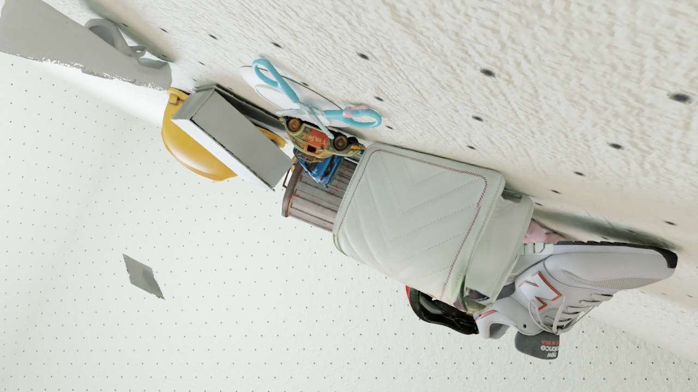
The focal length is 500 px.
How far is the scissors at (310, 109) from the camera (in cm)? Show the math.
Opposite edges: (251, 67), (378, 126)
Actual span parallel to the image plane: about 13.5 cm
Span in pixels = sqrt((378 - 251)^2 + (126 - 67)^2) = 140 px
Distance from the camera = focal length * actual span / span in pixels = 500 * 13.5 / 140 = 48.2 cm
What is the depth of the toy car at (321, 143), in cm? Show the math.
Opposite edges: (280, 119), (365, 147)
Actual span parallel to the image plane: about 11.1 cm
Span in pixels = sqrt((365 - 280)^2 + (147 - 119)^2) = 89 px
Distance from the camera = focal length * actual span / span in pixels = 500 * 11.1 / 89 = 62.4 cm
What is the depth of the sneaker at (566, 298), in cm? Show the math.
Opposite edges: (479, 333), (676, 257)
Actual span parallel to the image plane: about 23.1 cm
Span in pixels = sqrt((676 - 479)^2 + (333 - 257)^2) = 211 px
Distance from the camera = focal length * actual span / span in pixels = 500 * 23.1 / 211 = 54.7 cm
